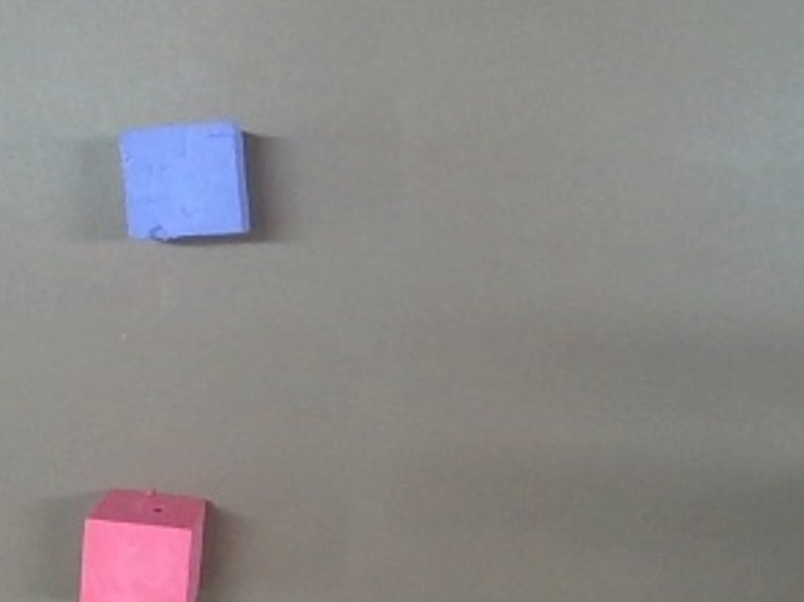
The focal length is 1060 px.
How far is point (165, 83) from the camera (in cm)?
61.6
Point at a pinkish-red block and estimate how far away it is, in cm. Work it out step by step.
Location: (143, 537)
Endpoints: (82, 551), (198, 565)
Apparent span = √((198 - 82)² + (565 - 551)²) = 117 px
True span ≈ 6.5 cm
Distance = focal length × true span / apparent span = 1060 × 6.5 / 117 = 58.9 cm
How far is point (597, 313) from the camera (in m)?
0.626
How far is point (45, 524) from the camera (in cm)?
64.4
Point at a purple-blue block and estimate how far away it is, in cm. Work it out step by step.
Location: (181, 168)
Endpoints: (126, 186), (246, 177)
Apparent span = √((246 - 126)² + (186 - 177)²) = 120 px
True span ≈ 6.4 cm
Distance = focal length × true span / apparent span = 1060 × 6.4 / 120 = 56.5 cm
